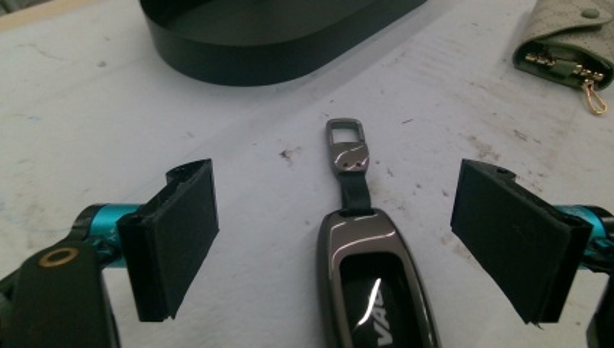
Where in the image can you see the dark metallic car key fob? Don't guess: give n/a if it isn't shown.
column 377, row 286

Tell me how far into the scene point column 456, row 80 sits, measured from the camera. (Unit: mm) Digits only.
225

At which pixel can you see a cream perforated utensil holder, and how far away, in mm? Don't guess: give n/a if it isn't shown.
n/a

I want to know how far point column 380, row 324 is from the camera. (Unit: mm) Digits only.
116

